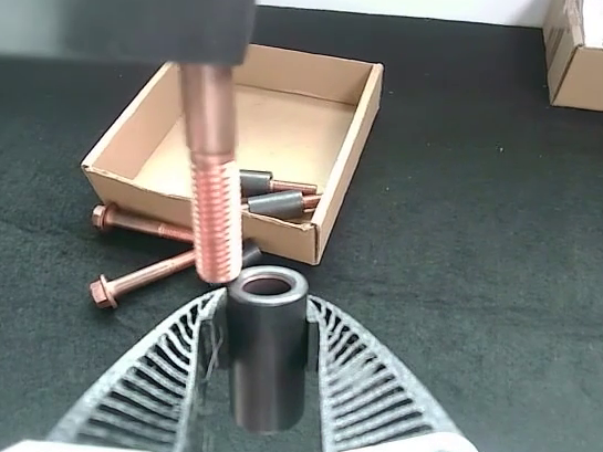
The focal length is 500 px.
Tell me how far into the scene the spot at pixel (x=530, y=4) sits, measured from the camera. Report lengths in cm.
48.2cm

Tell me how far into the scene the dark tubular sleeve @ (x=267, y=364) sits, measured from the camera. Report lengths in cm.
12.2cm

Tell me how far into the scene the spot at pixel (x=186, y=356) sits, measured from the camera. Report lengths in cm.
10.5cm

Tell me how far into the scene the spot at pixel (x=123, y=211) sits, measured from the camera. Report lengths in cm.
34.9cm

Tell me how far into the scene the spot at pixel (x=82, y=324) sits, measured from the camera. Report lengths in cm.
30.9cm

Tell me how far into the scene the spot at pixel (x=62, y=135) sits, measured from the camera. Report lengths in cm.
43.0cm

